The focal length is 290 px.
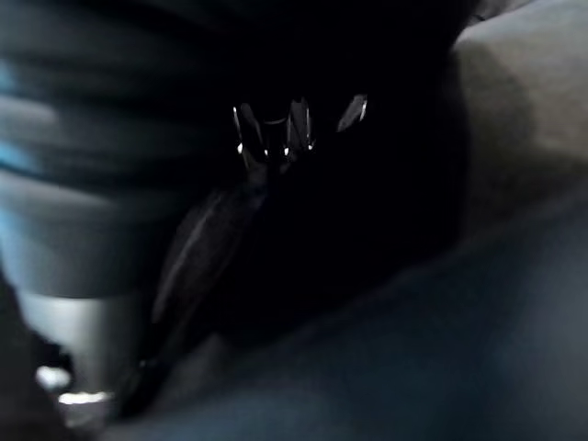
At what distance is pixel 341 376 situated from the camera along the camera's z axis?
0.214 ft

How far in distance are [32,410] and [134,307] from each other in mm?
39

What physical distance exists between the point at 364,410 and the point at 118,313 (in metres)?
0.07

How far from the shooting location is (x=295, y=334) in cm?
7.4

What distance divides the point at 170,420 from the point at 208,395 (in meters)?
0.01

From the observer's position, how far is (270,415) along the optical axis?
6.5 cm

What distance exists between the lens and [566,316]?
0.07m

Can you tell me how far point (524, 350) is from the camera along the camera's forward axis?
2.43 inches

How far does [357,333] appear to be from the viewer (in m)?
0.07

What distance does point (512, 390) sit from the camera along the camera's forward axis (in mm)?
61

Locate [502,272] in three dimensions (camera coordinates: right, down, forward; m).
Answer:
(0.052, 0.009, 0.068)

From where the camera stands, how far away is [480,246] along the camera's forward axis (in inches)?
2.88

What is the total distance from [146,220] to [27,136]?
26 millimetres

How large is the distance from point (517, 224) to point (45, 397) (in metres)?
0.13

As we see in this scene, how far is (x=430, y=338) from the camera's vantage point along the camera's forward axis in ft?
0.21

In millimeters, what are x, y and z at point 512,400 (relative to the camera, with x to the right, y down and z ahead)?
(49, 35, 61)

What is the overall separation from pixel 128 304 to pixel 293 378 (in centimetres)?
4.7

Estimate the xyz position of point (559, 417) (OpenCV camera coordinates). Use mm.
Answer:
(60, 39, 61)
